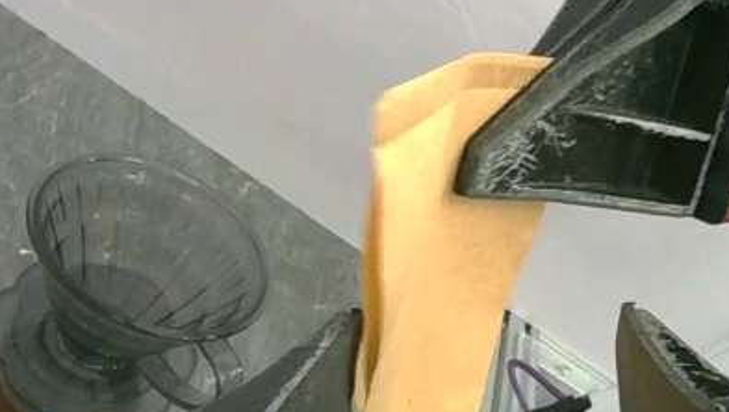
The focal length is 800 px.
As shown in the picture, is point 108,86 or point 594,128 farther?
point 108,86

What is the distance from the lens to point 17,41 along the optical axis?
74.7 cm

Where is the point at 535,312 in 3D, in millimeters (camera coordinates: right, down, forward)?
(192, 120, 880)

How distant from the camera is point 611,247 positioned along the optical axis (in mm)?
816

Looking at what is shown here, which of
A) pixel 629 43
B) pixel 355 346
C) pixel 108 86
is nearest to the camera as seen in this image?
pixel 355 346

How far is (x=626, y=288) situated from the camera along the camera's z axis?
837 millimetres

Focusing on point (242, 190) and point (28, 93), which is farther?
point (242, 190)

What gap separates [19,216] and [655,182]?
19.95 inches

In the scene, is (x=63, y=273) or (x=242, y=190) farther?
(x=242, y=190)

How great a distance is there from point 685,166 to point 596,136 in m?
0.04

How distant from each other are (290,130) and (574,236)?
30.9 cm

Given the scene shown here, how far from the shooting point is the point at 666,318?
0.84 metres

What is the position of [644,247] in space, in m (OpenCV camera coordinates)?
(0.294, 0.044, 0.806)

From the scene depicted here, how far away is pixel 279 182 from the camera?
81.0 centimetres

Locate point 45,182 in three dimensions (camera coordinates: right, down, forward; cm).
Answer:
(-12.7, -0.9, 35.0)

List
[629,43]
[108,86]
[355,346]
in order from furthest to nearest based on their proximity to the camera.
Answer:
1. [108,86]
2. [629,43]
3. [355,346]

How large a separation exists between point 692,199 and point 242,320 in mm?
208

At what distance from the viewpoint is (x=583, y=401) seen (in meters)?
0.55

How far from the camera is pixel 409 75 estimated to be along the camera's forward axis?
0.77m

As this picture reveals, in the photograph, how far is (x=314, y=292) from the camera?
2.399 feet

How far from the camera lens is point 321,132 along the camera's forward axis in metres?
0.82

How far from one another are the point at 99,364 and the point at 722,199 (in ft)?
0.89

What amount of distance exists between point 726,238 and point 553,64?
0.67 metres
